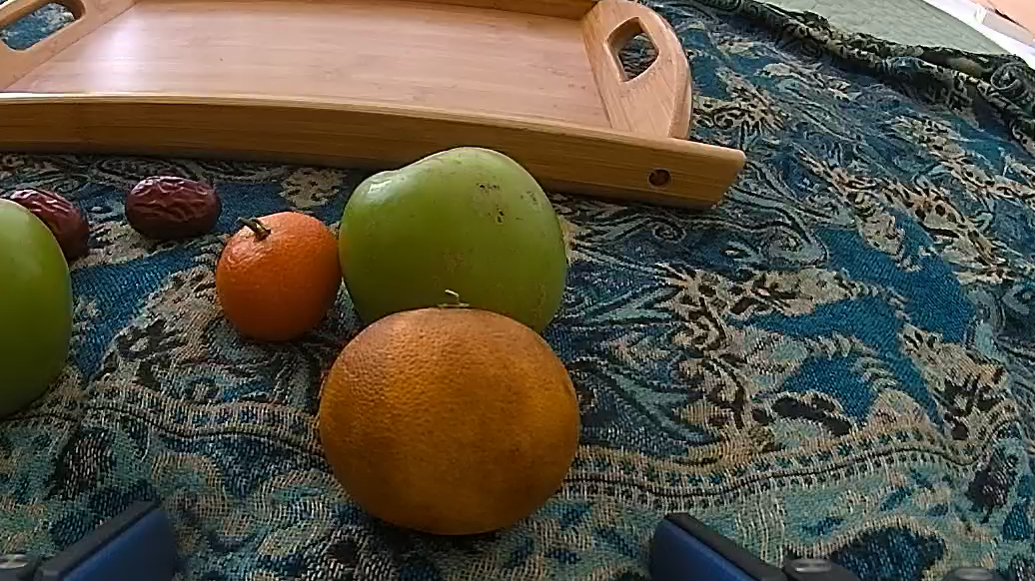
Starting at the middle of the photo, does the path to the wooden tray @ (296, 67) head towards or away from the left border? towards
Hooking the wooden tray @ (296, 67) and towing it rightward across the picture would take it which way, toward the centre or away from the centre? toward the centre
